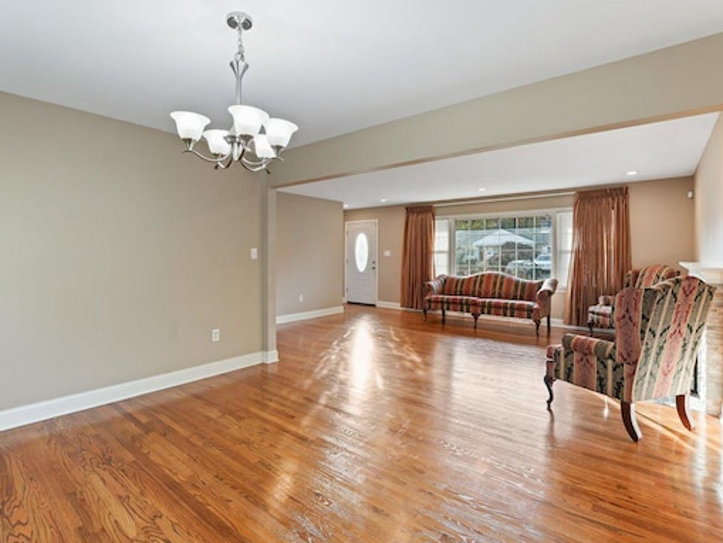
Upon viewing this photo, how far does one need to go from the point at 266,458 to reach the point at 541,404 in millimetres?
2376

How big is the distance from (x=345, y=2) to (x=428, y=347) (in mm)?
4328

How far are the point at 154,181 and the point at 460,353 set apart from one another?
409 cm

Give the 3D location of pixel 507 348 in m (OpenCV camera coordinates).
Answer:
(1.95, 1.04, 5.31)

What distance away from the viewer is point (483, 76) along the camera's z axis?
2.51m

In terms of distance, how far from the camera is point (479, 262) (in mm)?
7928

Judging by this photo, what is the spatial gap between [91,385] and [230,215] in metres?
2.06

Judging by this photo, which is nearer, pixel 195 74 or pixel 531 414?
pixel 195 74

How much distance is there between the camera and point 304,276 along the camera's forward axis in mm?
7429

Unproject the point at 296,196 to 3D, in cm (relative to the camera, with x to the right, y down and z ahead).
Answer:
(-129, -145, 714)

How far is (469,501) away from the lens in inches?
81.1

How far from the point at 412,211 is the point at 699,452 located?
248 inches

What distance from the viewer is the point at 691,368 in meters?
2.96

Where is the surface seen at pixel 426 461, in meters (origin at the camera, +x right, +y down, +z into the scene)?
(0.39, 1.18, 2.42)

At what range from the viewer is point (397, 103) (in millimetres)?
2901

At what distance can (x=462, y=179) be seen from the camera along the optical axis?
225 inches

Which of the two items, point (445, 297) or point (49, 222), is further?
point (445, 297)

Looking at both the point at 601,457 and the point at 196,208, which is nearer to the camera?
the point at 601,457

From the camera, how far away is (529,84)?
8.70ft

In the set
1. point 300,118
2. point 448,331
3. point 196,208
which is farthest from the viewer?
point 448,331

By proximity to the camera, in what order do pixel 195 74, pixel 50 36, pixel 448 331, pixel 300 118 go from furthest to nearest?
pixel 448 331 → pixel 300 118 → pixel 195 74 → pixel 50 36

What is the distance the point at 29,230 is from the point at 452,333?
5510 mm

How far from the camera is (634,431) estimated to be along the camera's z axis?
280 centimetres
